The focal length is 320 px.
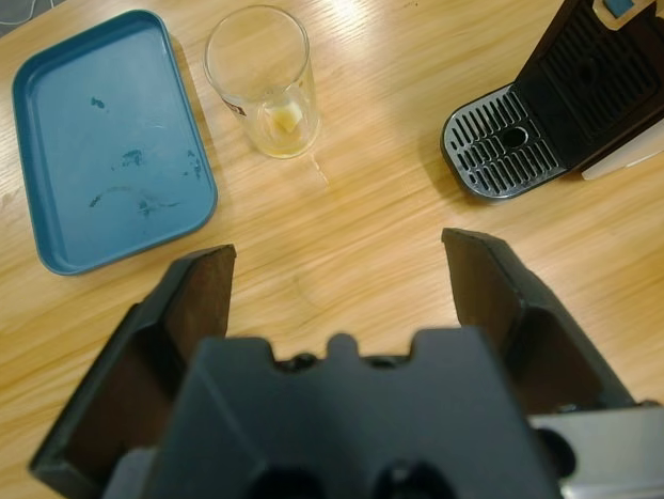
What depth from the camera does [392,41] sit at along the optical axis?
0.300 meters

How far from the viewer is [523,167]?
0.795 feet

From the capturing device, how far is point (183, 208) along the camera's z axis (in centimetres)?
28.6

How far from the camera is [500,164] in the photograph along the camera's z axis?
0.805ft

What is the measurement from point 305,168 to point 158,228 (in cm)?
14.0

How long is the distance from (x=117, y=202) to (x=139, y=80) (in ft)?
0.398

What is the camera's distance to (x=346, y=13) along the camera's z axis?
310mm

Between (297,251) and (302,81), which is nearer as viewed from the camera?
(302,81)

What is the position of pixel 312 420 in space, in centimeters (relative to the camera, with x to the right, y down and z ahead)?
(-0.3, 2.5, 4.5)

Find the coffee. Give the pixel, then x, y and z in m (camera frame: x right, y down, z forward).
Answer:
(281,122), at (-0.036, -0.091, 0.235)

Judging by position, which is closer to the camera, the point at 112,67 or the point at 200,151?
the point at 200,151

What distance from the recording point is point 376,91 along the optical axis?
11.50 inches

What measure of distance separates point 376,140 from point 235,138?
12.7 cm

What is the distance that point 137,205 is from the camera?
0.957ft

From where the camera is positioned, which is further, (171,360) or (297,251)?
(297,251)

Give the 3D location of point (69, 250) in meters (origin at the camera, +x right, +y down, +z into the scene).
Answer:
(-0.237, 0.001, 0.291)

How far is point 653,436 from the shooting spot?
0.044 meters

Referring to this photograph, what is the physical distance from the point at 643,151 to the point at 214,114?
1.131ft
